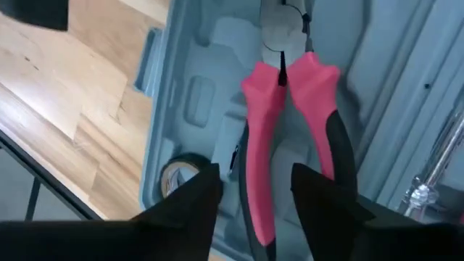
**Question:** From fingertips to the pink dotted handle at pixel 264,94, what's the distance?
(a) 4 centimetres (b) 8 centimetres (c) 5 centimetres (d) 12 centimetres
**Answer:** (a) 4 centimetres

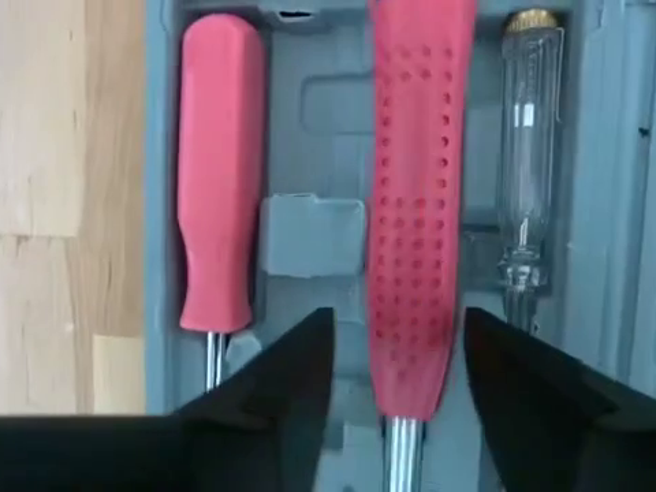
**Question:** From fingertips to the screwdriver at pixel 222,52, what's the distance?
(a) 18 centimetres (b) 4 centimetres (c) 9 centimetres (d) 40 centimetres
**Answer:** (c) 9 centimetres

